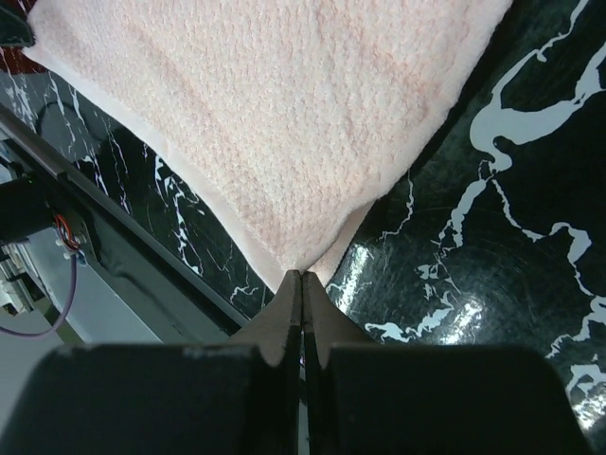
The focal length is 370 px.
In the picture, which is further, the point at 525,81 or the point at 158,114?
the point at 158,114

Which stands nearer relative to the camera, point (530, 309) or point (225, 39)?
point (530, 309)

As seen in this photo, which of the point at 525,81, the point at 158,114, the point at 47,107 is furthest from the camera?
the point at 47,107

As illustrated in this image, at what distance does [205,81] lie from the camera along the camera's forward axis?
0.167 m

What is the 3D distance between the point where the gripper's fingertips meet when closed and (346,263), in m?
0.028

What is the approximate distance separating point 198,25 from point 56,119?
24.7 cm

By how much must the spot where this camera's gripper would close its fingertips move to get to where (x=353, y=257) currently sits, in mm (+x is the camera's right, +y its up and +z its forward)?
(22, 8, 15)

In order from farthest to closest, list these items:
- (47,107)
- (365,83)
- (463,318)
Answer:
1. (47,107)
2. (463,318)
3. (365,83)

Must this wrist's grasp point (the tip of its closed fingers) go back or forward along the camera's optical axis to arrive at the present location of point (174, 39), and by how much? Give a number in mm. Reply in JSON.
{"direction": "forward", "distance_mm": 21}

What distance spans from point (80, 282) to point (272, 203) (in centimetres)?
50.8

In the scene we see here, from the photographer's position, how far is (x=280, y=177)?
159 mm

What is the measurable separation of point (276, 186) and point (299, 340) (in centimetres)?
9.3

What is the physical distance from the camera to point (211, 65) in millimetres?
161

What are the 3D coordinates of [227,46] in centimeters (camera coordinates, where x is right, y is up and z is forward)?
(-3.2, 7.6, 15.1)

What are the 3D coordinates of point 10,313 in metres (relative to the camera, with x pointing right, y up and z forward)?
(-1.066, -0.294, 1.320)

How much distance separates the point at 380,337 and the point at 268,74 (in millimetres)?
126

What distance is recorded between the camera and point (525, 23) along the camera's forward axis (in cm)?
9.0

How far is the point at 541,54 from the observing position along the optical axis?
0.091 m

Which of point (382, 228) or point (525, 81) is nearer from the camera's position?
point (525, 81)

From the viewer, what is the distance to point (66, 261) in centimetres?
55.3

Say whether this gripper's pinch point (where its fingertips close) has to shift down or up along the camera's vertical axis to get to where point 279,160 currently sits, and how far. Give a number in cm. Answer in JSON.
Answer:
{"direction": "up", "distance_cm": 4.9}

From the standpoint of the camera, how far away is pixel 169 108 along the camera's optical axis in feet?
0.622

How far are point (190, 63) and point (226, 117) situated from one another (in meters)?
0.030

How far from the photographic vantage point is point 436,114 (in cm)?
11.1

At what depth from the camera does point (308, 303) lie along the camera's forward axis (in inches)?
4.22

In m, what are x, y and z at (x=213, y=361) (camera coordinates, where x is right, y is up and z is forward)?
(-0.008, -0.012, 0.033)

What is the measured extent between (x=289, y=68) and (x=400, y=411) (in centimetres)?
12.9
